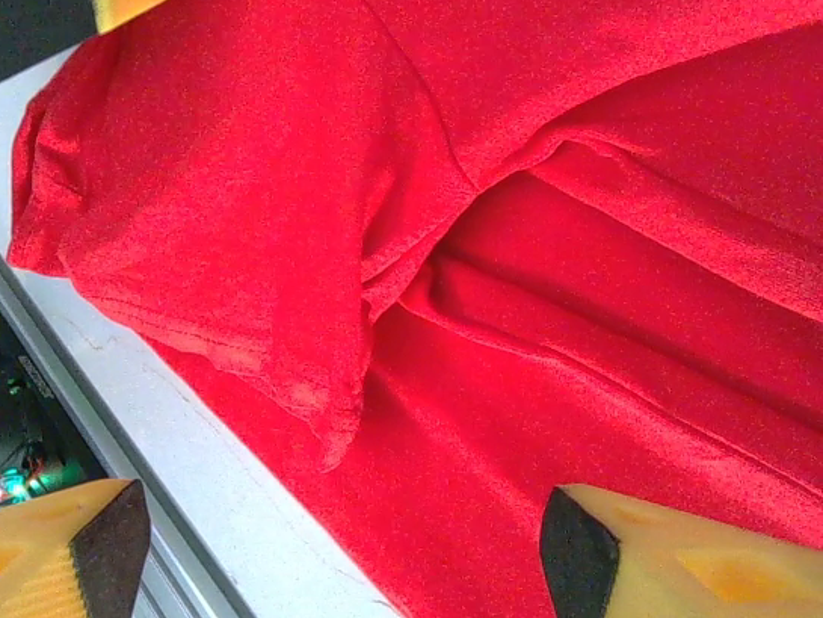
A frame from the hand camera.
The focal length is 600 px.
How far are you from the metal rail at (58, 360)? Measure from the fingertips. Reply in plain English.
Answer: Right now, the metal rail at (58, 360) is 32.4 cm from the gripper tips.
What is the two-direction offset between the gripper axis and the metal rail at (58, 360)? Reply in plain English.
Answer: Aligning the claw with the metal rail at (58, 360) in the gripper's frame takes 17.7 cm to the left and 12.7 cm down.
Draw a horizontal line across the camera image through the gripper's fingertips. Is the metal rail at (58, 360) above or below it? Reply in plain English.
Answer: The metal rail at (58, 360) appears above the gripper's fingertips in the camera image.
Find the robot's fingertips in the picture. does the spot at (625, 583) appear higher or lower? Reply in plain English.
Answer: The spot at (625, 583) is lower in the picture.
